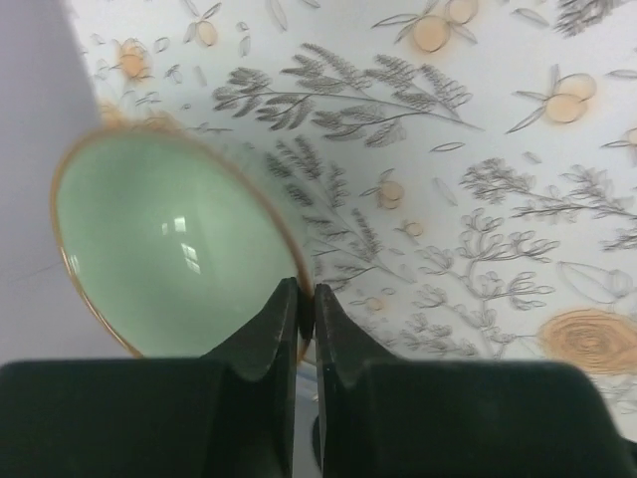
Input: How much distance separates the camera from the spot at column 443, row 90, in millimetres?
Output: 132 mm
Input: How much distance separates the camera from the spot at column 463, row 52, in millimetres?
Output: 123 mm
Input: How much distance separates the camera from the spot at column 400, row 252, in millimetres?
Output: 180 mm
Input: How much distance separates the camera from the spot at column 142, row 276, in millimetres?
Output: 180 mm
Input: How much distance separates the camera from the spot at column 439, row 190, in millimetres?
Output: 154 mm
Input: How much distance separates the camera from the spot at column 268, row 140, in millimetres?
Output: 176 mm
